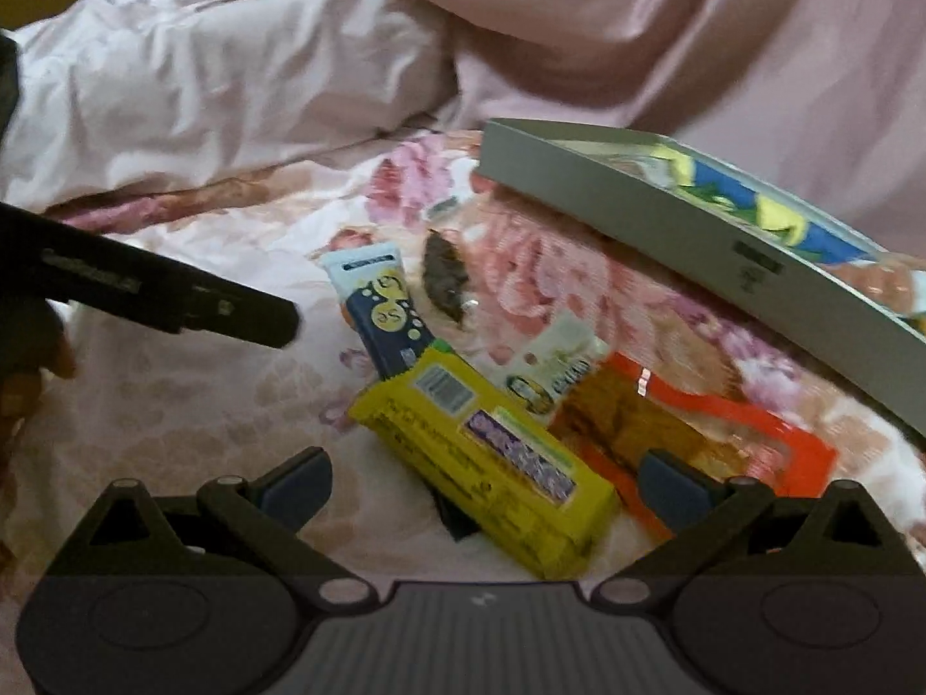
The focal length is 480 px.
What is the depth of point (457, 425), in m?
0.186
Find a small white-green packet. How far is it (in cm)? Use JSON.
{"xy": [554, 370], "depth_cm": 23.9}
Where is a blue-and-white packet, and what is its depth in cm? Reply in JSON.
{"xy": [383, 308], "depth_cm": 22.4}
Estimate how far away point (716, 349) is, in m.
0.213
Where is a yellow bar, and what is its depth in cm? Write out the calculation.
Location: (499, 460)
Edge pixels: (392, 376), (594, 548)
Span in the image = sqrt((594 - 392)^2 + (548 - 376)^2) = 265 px
Physical span ≈ 10.7 cm
Distance = focal length * physical span / span in the image = 480 * 10.7 / 265 = 19.4 cm
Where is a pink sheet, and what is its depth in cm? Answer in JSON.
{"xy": [771, 4], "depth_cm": 36.3}
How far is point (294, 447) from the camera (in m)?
0.191
